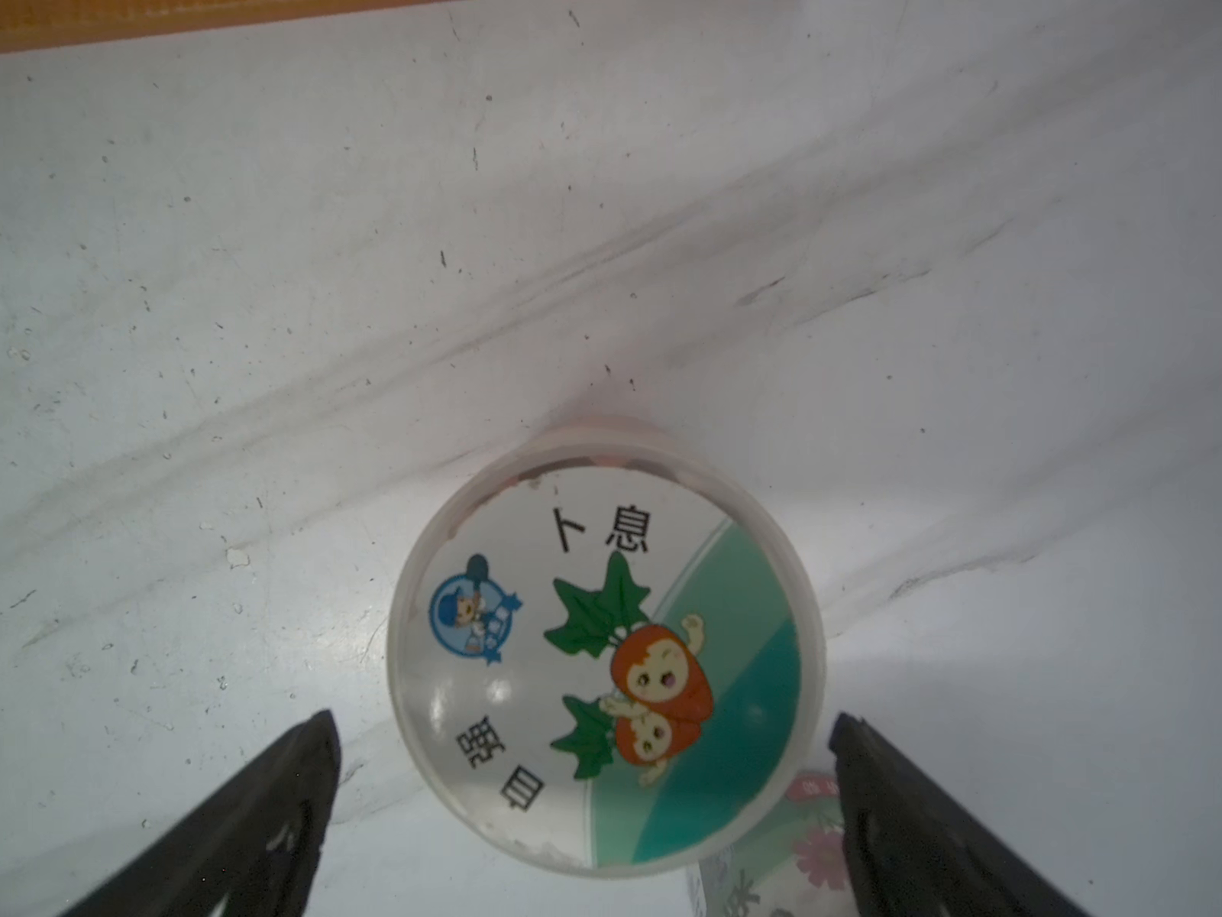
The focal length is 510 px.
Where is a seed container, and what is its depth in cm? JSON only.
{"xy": [608, 659], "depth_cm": 9.6}
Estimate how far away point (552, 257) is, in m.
0.170
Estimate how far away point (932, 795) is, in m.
0.074
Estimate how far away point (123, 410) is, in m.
0.186
